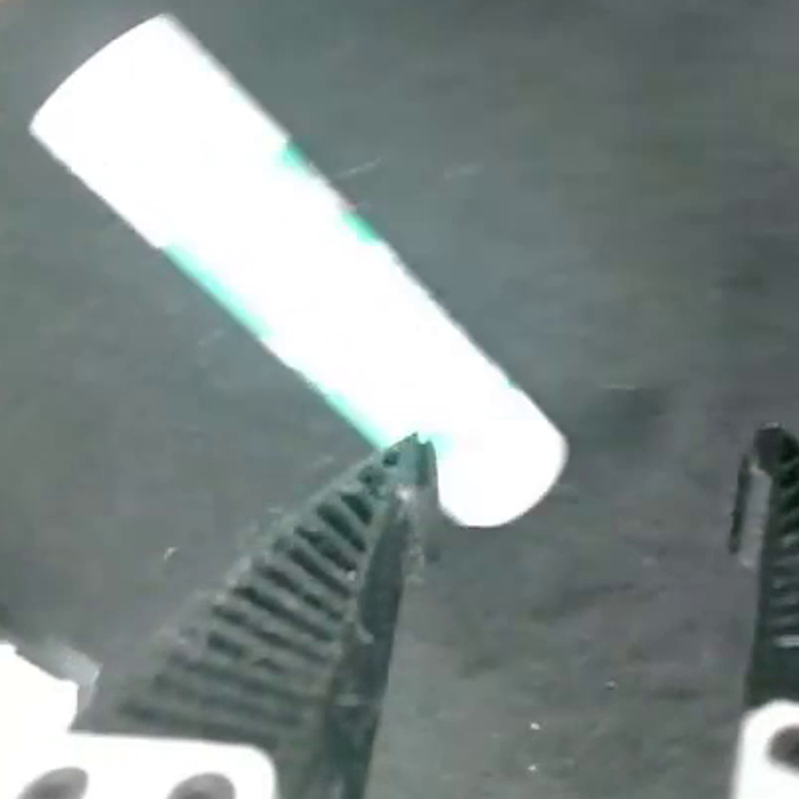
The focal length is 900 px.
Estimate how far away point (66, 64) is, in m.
0.127
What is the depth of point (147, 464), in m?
0.163
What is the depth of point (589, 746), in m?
0.192
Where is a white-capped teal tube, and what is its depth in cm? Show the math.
Pixel: (209, 197)
Opposite edges: (90, 62), (533, 505)
Size in pixels = sqrt((533 - 90)^2 + (505 - 62)^2) = 626 px
True size ≈ 9.9 cm
Depth = focal length * true size / size in pixels = 900 * 9.9 / 626 = 14.2 cm
